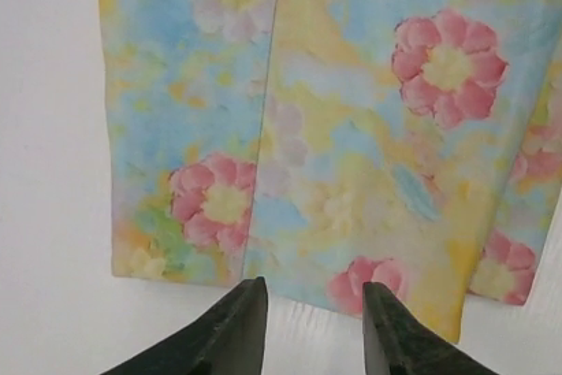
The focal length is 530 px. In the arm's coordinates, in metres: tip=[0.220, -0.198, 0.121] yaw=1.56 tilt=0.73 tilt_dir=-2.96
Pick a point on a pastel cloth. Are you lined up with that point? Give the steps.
Pastel cloth: pixel (349, 77)
Where the gripper would land, going straight down: (346, 238)
Offset right in the picture ≈ 0.002 m
Offset up in the picture ≈ 0.069 m
Picture right, in the arm's axes = (cos(yaw), sin(yaw)) = (cos(1.56), sin(1.56)) = (0.011, 1.000)
Picture up, in the arm's axes = (-sin(yaw), cos(yaw)) = (-1.000, 0.011)
Move = offset right × picture right + offset up × picture up = 0.002 × (0.011, 1.000) + 0.069 × (-1.000, 0.011) = (-0.069, 0.003) m
Target = tip + move = (0.220, -0.198) + (-0.069, 0.003) = (0.151, -0.195) m
Distance to move = √((-0.069)² + 0.003²) = 0.069 m
Lined up (within 0.02 m)? 0.069 ≥ 0.02, so no
